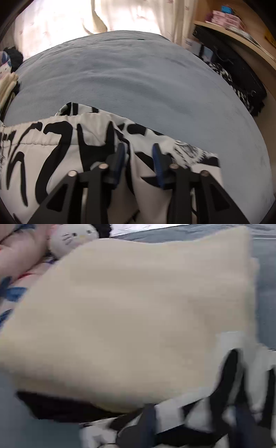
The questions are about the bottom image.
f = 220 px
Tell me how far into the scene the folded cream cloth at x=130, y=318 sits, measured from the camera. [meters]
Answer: Roughly 0.158 m from the viewpoint.
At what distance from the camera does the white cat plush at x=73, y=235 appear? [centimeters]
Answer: Looks like 58.3 cm.
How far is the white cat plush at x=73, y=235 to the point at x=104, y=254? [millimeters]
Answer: My estimate is 417 mm.
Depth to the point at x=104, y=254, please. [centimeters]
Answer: I'd say 25.5 cm.
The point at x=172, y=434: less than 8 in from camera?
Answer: Yes
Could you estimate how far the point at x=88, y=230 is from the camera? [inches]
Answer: Its depth is about 25.1 in.
